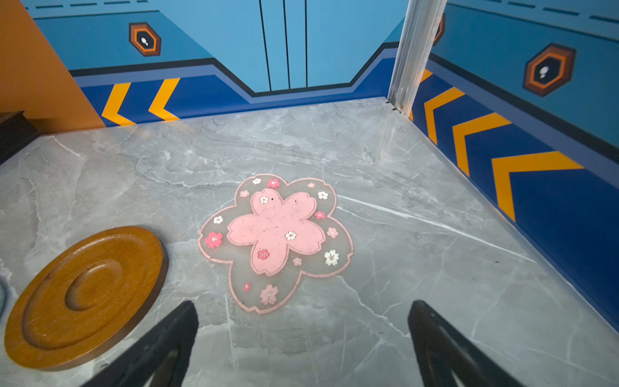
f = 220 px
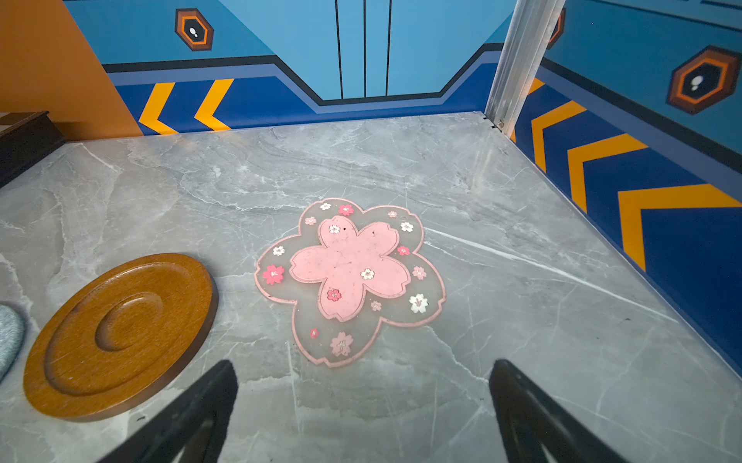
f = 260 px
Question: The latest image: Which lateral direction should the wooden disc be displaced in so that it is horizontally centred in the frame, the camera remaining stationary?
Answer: right

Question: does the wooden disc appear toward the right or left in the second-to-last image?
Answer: left

